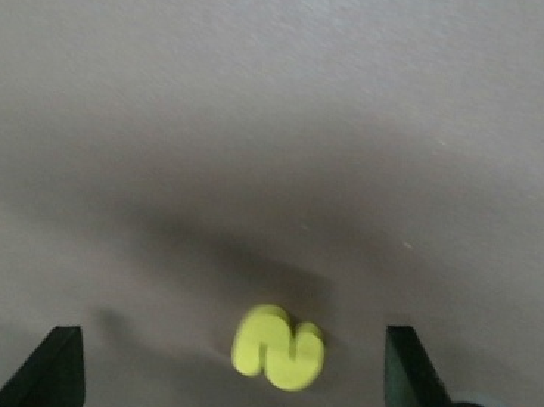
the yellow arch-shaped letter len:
2.5 centimeters
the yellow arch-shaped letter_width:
1.7 centimeters
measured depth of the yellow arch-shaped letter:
16.2 centimeters
